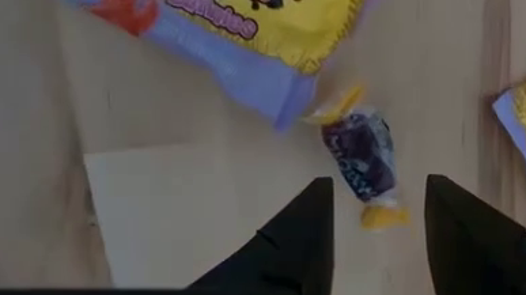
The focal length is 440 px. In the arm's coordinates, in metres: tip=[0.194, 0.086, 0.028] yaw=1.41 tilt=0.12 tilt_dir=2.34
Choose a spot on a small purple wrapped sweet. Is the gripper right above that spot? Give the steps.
Small purple wrapped sweet: at (359, 152)
Spot straight below the gripper: (355, 154)
Gap right in the picture ≈ 0.001 m
Gap up in the picture ≈ 0.001 m
Picture right, in the arm's axes = (cos(yaw), sin(yaw)) = (cos(1.41), sin(1.41)) = (0.160, 0.987)
Picture up, in the arm's axes = (-sin(yaw), cos(yaw)) = (-0.987, 0.160)
Move = gap right · picture right + gap up · picture up = 0.001 · (0.160, 0.987) + 0.001 · (-0.987, 0.160) = (-0.001, 0.001) m
New position = tip + move = (0.194, 0.086) + (-0.001, 0.001) = (0.193, 0.087) m
Distance to move = √((-0.001)² + 0.001²) = 0.001 m
Lined up (within 0.02 m)? 0.001 < 0.02, so yes
